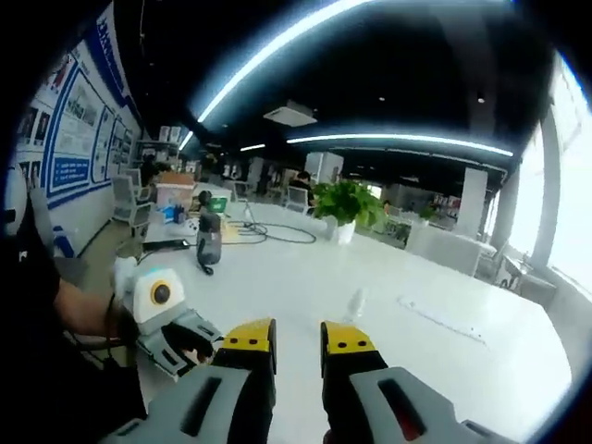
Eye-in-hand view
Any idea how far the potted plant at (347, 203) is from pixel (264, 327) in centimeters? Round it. 82
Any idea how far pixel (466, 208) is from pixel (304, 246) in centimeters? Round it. 480
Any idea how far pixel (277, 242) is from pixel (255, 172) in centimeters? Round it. 500
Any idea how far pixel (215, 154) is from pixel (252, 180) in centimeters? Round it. 144
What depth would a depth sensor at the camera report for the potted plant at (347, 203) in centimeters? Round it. 87
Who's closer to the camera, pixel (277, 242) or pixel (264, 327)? pixel (264, 327)
